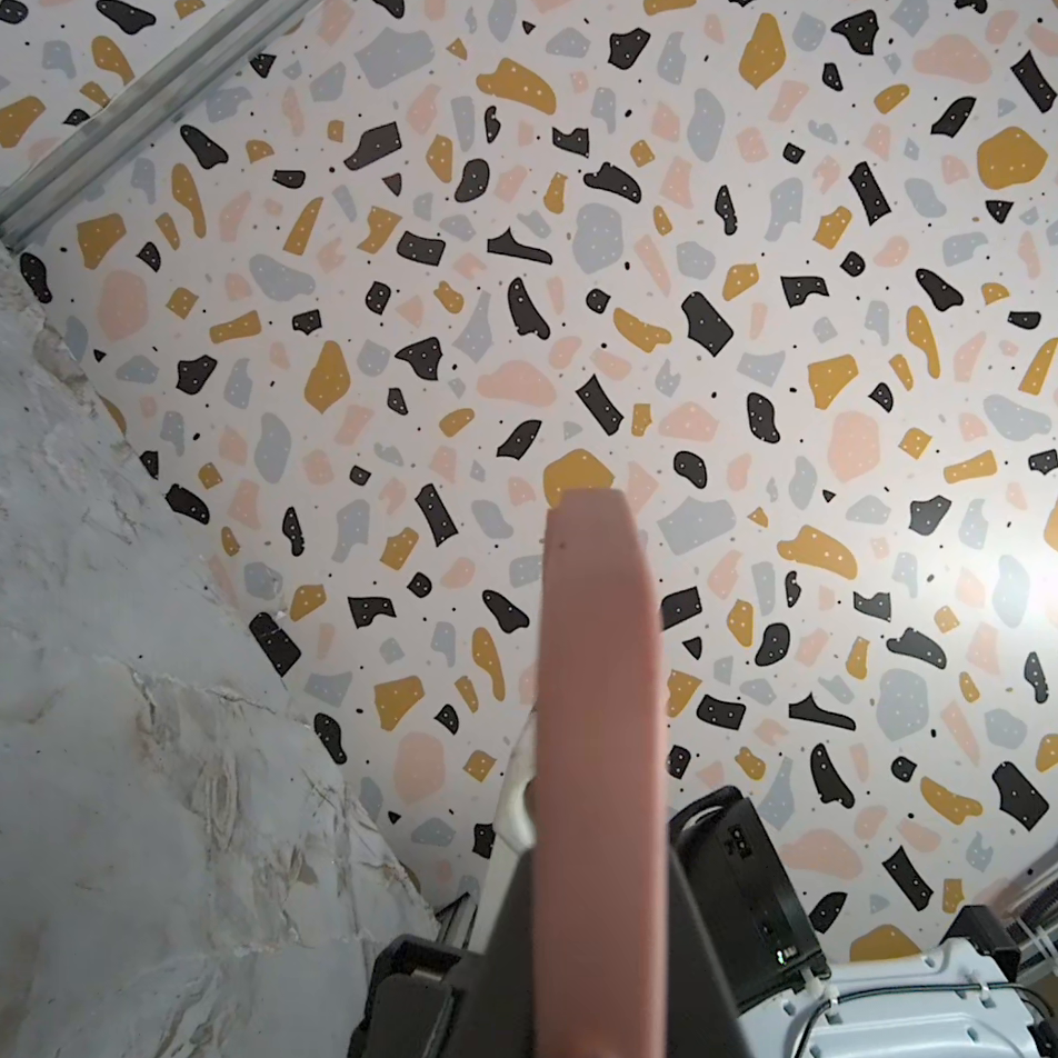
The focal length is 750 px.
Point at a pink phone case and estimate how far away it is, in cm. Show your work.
Pixel: (598, 645)
Endpoints: (534, 795), (665, 795)
Size in the image = 665 − 534 = 131 px
Actual size ≈ 1.2 cm
Depth = focal length × actual size ÷ size in the image = 750 × 1.2 ÷ 131 = 6.9 cm
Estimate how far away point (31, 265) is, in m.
0.716
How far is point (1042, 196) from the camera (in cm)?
70.9
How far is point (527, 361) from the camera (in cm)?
71.2
